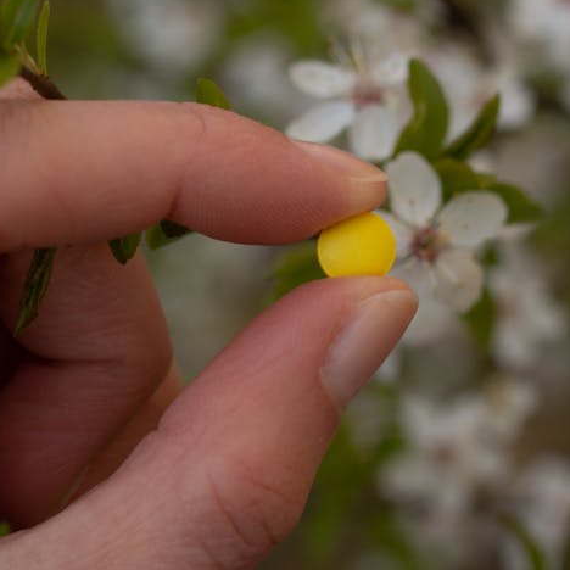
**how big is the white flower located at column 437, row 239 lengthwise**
2.1 centimetres

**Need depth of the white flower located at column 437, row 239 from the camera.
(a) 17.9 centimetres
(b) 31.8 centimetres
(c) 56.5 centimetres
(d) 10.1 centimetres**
(a)

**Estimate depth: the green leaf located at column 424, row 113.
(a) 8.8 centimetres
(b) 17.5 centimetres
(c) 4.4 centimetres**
(b)

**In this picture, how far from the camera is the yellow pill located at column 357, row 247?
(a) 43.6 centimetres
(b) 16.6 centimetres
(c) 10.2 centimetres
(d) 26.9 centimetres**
(b)

